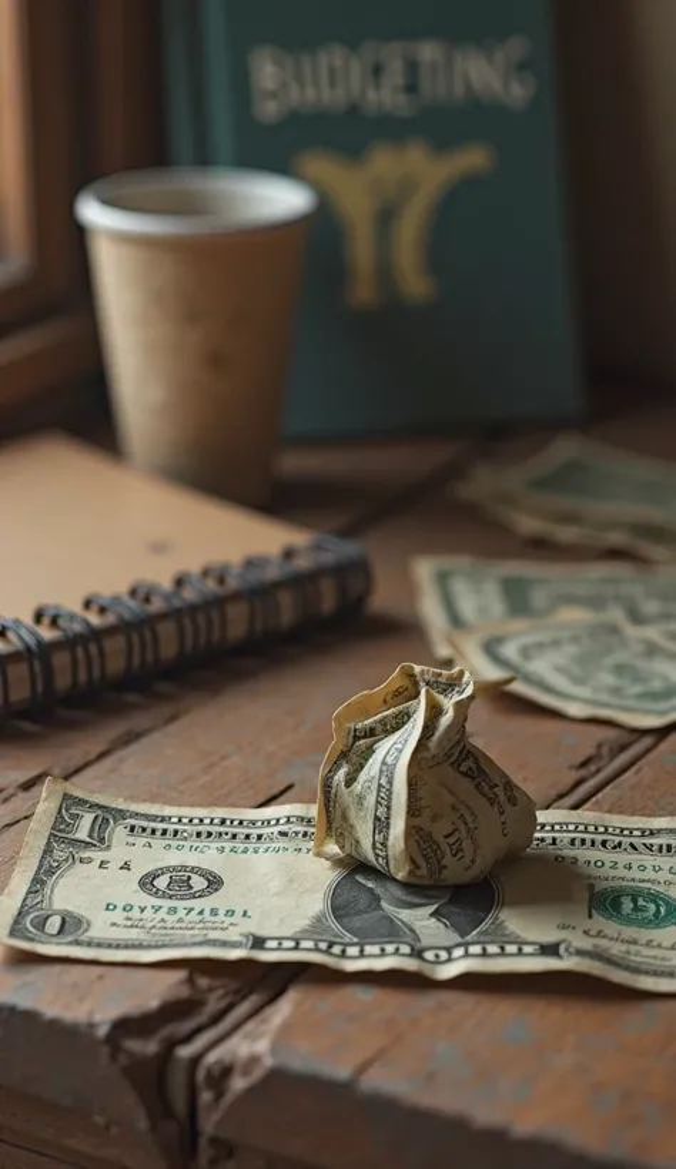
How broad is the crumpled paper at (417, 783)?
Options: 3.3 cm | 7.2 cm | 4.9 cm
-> 4.9 cm
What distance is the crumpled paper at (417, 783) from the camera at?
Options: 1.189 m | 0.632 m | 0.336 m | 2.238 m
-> 0.632 m
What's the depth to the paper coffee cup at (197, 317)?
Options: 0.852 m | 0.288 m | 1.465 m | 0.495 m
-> 0.852 m
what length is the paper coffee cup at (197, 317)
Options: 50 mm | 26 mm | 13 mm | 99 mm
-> 99 mm
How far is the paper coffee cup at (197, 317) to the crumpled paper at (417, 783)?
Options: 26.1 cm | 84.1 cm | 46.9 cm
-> 26.1 cm
